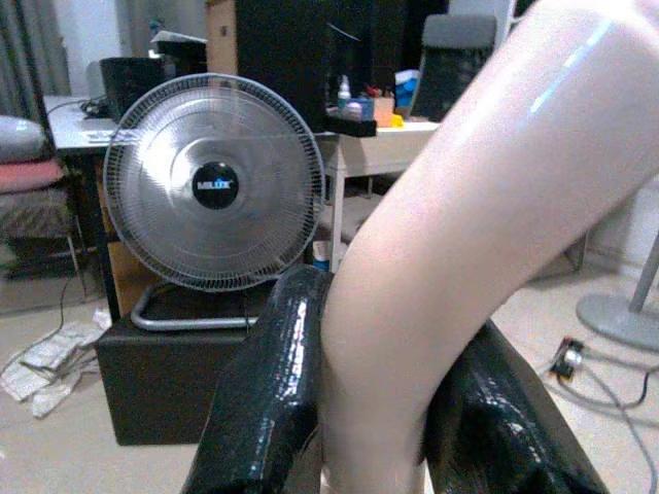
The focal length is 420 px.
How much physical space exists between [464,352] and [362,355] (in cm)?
1.5

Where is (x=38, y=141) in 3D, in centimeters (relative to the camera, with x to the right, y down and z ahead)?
(-89.8, -30.9, 128.4)

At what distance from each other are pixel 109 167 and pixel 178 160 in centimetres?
13.2

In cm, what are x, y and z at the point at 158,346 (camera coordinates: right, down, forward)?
(-34.5, 21.3, 83.9)

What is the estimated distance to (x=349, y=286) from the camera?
2.46 inches

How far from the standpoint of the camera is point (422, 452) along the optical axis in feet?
0.243

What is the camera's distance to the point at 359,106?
1172 mm

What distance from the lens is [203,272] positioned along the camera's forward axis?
0.849 m

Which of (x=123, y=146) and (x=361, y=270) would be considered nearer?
(x=361, y=270)

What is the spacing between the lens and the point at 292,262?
88.3 centimetres

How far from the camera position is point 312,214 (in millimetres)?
894

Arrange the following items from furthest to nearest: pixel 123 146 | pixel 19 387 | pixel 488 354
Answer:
pixel 19 387 → pixel 123 146 → pixel 488 354

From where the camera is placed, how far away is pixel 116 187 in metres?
0.808

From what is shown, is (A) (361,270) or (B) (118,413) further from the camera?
(B) (118,413)

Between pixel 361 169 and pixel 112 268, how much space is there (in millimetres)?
692

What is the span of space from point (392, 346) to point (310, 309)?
0.044ft

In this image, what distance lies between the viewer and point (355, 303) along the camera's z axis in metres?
0.062
